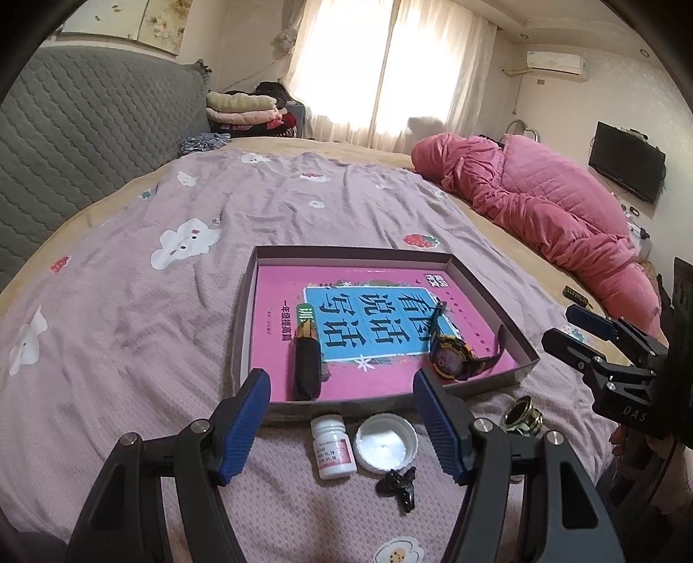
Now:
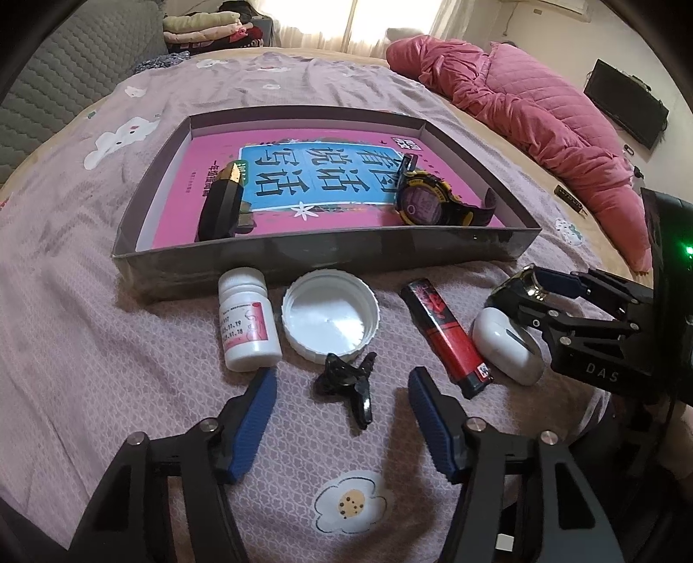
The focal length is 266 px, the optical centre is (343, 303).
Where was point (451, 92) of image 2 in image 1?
[471, 197]
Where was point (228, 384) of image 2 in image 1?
[319, 486]
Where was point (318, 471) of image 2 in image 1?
[378, 538]
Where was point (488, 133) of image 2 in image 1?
[504, 238]
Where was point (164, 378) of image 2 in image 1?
[276, 483]
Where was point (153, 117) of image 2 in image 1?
[211, 222]
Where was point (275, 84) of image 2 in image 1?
[320, 202]
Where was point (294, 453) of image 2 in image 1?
[364, 528]
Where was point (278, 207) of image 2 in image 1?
[345, 359]
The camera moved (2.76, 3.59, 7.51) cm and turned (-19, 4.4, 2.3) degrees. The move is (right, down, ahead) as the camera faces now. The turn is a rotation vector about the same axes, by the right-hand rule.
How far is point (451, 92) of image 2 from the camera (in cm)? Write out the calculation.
Same point in image 1: (471, 197)
Lens distortion: too large to triangulate
Depth ≈ 61.8 cm
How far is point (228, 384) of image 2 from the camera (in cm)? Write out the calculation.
Same point in image 1: (319, 486)
Lens distortion: too large to triangulate
Depth ≈ 11.0 cm
